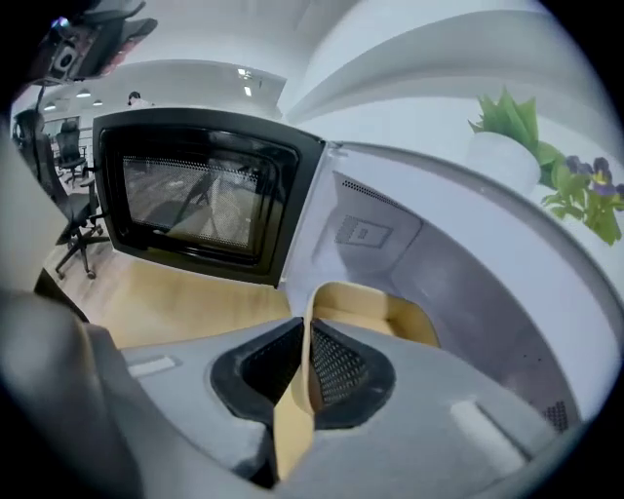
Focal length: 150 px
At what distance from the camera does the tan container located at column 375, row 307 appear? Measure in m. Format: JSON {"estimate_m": 0.158}
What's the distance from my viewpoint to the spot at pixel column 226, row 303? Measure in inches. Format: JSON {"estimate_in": 8.7}
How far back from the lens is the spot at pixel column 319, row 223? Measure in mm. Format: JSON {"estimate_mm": 215}
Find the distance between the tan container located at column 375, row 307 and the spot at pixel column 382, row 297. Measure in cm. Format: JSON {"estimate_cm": 1.4}
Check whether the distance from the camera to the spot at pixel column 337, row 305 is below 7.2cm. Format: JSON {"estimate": false}
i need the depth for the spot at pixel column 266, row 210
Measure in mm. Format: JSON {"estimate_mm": 196}
